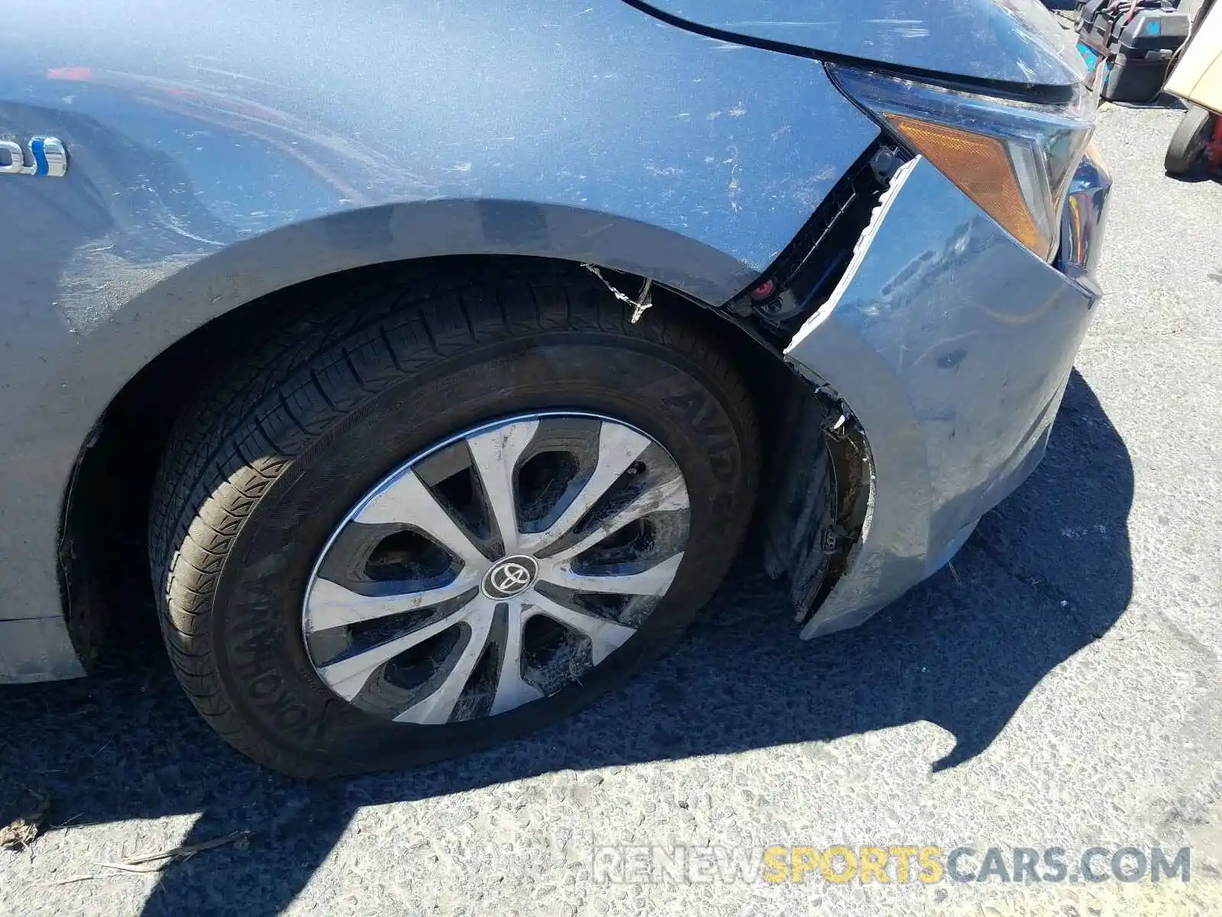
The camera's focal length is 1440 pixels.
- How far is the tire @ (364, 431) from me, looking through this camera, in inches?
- 54.8 in
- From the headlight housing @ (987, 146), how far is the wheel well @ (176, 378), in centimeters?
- 85.5 cm
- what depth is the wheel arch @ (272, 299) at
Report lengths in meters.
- 1.422 m
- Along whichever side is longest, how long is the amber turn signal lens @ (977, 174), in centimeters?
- 20.7 cm
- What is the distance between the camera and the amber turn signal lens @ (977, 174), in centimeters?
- 143.6 cm
